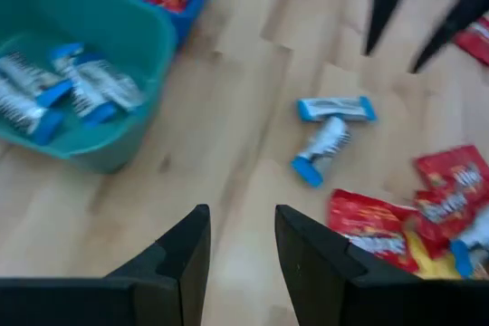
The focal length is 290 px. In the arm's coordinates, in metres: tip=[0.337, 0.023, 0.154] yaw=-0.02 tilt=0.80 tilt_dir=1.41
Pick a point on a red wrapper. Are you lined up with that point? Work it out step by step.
Red wrapper: at (366, 218)
Going straight down, the gripper lands at: (203, 266)
Offset right in the picture ≈ 0.148 m
Offset up in the picture ≈ 0.042 m
Picture right, in the arm's axes = (cos(yaw), sin(yaw)) = (cos(-0.02), sin(-0.02)) = (1.000, -0.020)
Picture up, in the arm's axes = (-sin(yaw), cos(yaw)) = (0.020, 1.000)
Move = offset right × picture right + offset up × picture up = 0.148 × (1.000, -0.020) + 0.042 × (0.020, 1.000) = (0.149, 0.039) m
New position = tip + move = (0.337, 0.023) + (0.149, 0.039) = (0.486, 0.062) m
Distance to move = √(0.149² + 0.039²) = 0.154 m
Lined up (within 0.02 m)? 0.154 ≥ 0.02, so no
